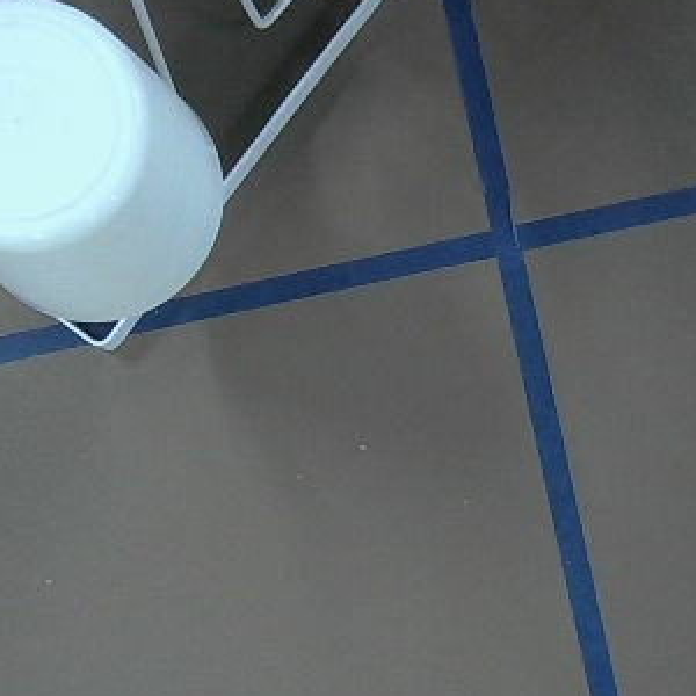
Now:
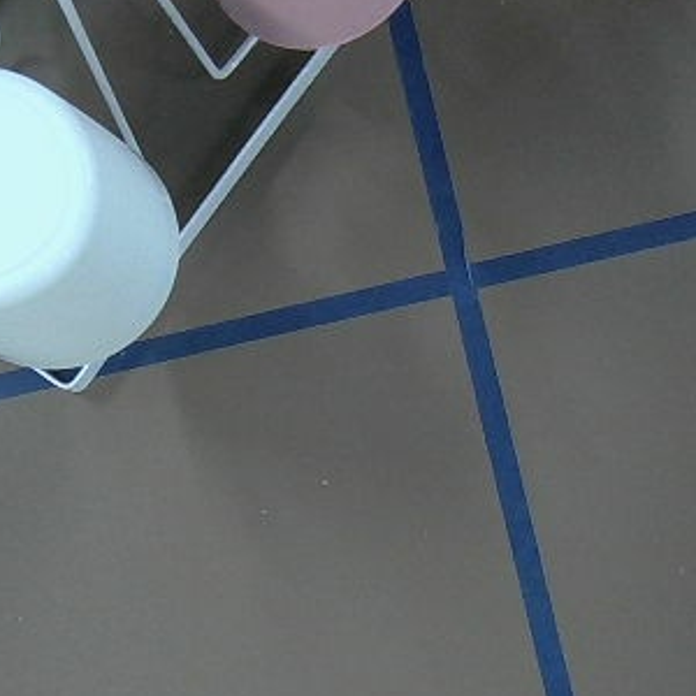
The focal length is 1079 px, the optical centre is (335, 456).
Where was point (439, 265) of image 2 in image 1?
[484, 226]
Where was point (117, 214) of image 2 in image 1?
[165, 157]
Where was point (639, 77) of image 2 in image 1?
[695, 34]
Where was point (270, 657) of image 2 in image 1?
[302, 625]
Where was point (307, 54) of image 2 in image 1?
[355, 0]
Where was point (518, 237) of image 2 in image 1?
[566, 198]
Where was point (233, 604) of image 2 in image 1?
[265, 570]
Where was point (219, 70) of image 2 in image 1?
[262, 18]
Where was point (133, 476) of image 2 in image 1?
[165, 437]
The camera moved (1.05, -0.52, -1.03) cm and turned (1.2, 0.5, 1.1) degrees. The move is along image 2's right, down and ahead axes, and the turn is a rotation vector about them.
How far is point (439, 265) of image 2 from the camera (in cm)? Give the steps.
In image 1: (484, 226)
Lens distortion: small
Without the rotation = (484, 226) rotated by (-1.2, -0.5, -1.1) degrees = (470, 247)
Disparity in x = 470 - 439 = 31 px
Pixels from centre = 470 - 335 = 135 px
Depth = (focal length · move right - pixels from centre · move ahead) / disparity = (1079 · 1.05 - 135 · (-1.03)) / 31 = (1132.95 - (-139.05)) / 31 = 1272 / 31 = 41.0 cm
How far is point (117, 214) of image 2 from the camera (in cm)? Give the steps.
In image 1: (165, 157)
Lens distortion: small
Without the rotation = (165, 157) rotated by (-1.2, -0.5, -1.1) degrees = (151, 184)
Disparity in x = 151 - 117 = 34 px
Pixels from centre = 151 - 335 = -184 px
Depth = (focal length · move right - pixels from centre · move ahead) / disparity = (1079 · 1.05 - (-184) · (-1.03)) / 34 = (1132.95 - 189.52) / 34 = 943.43 / 34 = 27.7 cm
